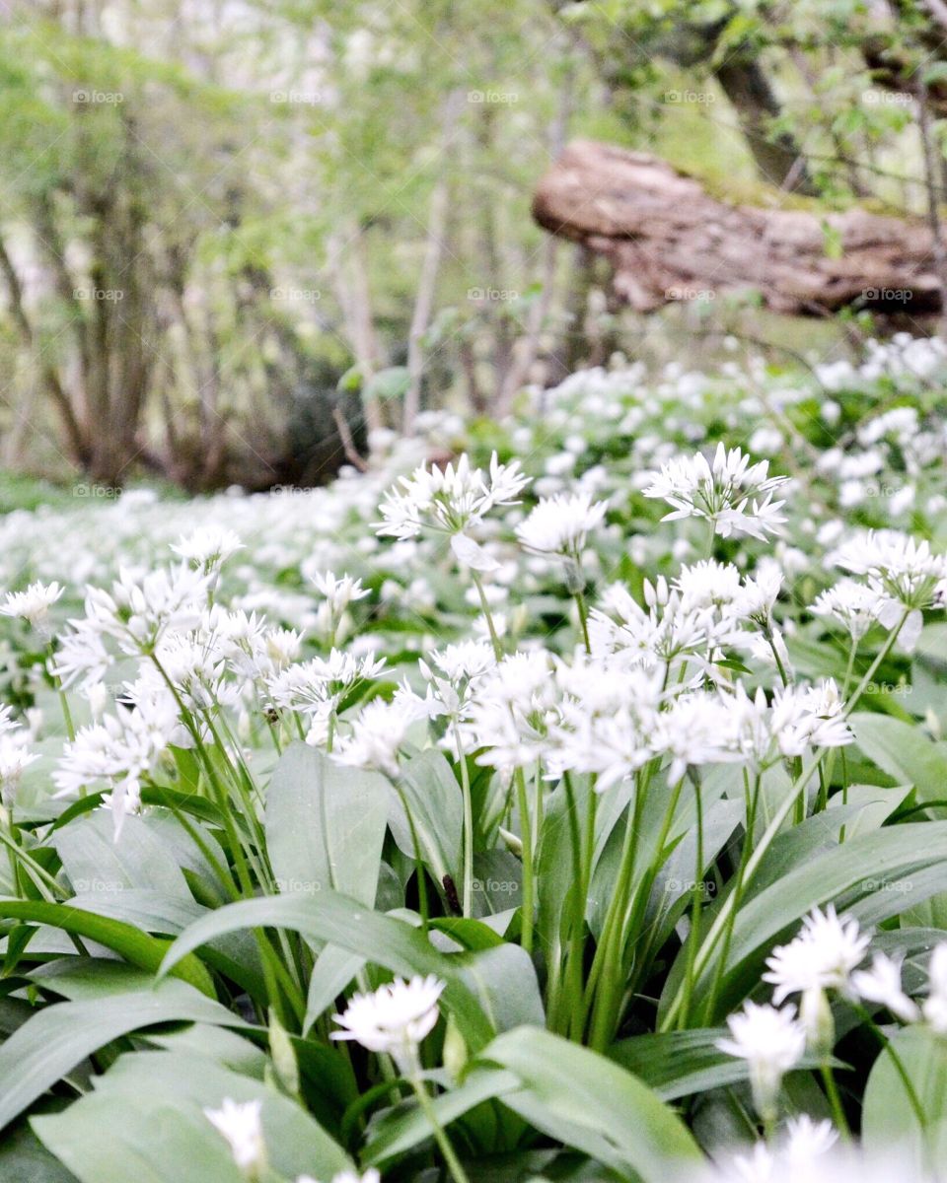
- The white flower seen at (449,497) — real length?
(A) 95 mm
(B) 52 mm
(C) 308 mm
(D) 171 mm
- (B) 52 mm
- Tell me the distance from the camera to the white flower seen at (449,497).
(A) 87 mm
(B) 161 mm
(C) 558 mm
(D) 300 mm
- (C) 558 mm
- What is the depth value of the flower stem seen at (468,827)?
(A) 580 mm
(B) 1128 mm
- (A) 580 mm
